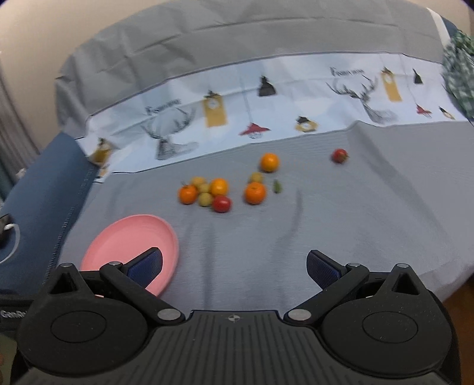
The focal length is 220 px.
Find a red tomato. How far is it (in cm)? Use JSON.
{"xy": [221, 203], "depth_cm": 38.7}
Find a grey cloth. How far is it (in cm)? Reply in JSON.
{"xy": [399, 202], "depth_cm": 31.7}
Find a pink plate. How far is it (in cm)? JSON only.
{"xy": [130, 235], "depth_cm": 38.1}
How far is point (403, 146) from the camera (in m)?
0.412
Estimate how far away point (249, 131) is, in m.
0.570
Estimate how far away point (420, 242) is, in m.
0.252
